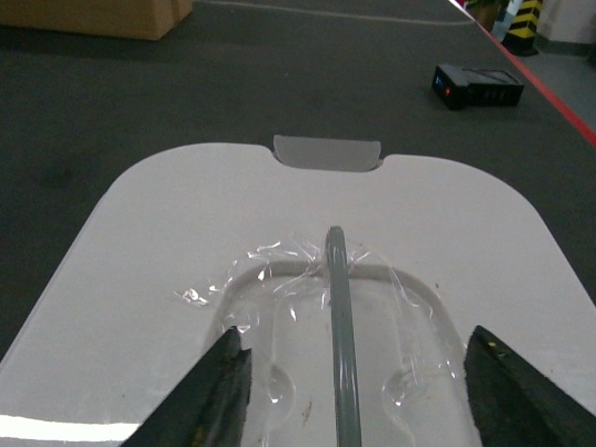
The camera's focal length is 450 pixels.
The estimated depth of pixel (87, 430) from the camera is 13.1 cm.
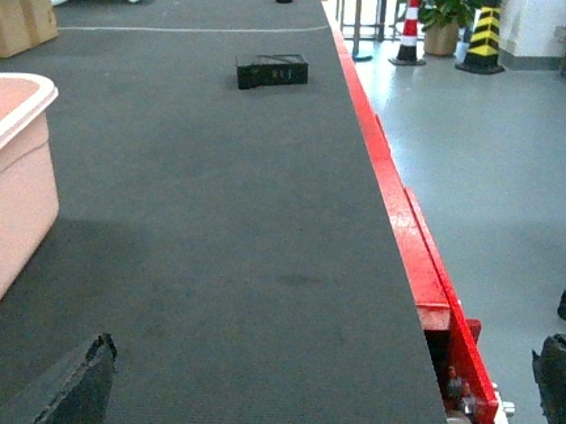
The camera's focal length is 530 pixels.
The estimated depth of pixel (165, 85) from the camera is 100.9 cm.
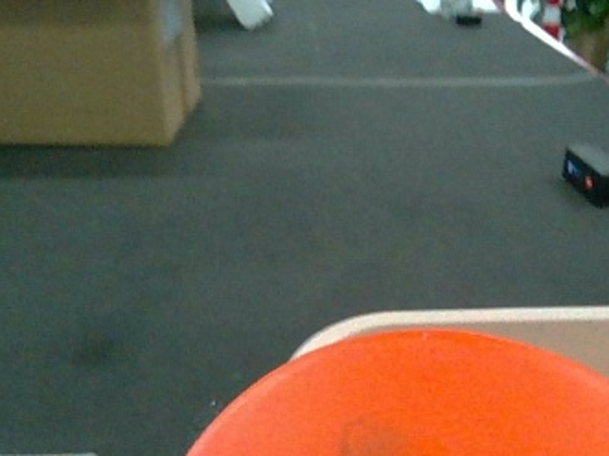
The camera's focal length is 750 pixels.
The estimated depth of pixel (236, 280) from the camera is 73.6 cm.
